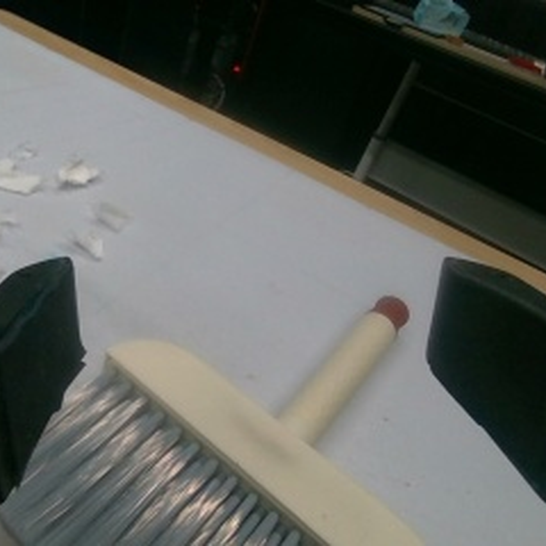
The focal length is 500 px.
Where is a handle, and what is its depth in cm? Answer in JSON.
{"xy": [324, 394], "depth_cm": 24.9}
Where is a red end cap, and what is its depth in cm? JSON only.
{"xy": [392, 308], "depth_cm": 30.7}
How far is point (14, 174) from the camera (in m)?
0.338
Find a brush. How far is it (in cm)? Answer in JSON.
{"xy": [167, 465], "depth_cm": 18.8}
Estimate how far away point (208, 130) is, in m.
0.492
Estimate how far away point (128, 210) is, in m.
0.342
